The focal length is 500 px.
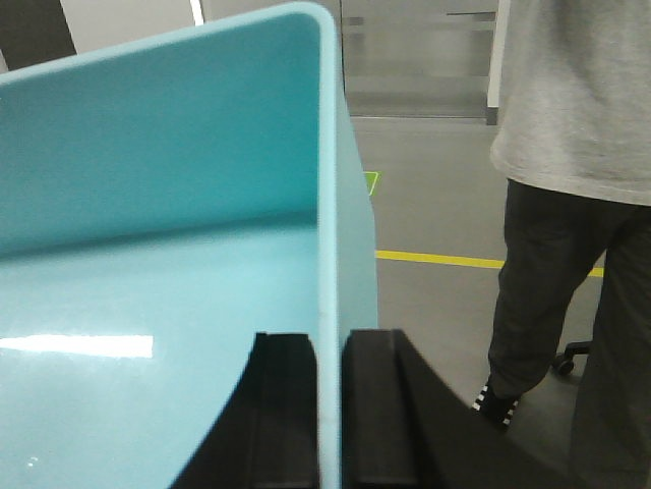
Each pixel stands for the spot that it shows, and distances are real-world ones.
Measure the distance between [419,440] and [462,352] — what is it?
1.58 metres

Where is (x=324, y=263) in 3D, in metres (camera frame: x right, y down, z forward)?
(-0.001, 0.009, 0.122)

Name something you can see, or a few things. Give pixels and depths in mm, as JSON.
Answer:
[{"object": "blue bin", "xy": [164, 307], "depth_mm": 241}]

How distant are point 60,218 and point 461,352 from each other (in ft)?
4.83

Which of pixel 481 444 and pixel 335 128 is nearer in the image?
pixel 481 444

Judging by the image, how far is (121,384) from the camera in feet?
0.74

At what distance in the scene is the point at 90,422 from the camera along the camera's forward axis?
0.719 feet

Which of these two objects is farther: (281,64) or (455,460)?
(281,64)

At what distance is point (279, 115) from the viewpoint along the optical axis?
0.18 meters

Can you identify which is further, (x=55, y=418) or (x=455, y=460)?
(x=55, y=418)

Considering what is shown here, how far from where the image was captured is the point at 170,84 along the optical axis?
180mm

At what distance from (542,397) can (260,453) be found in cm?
153.2

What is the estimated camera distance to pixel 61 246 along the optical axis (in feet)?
0.92

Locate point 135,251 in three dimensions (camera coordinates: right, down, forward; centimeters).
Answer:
(-9.9, 1.3, 26.2)

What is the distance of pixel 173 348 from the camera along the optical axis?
0.23 meters

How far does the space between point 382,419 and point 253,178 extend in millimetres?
153

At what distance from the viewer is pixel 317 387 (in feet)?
0.31

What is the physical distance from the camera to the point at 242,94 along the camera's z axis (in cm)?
17.8
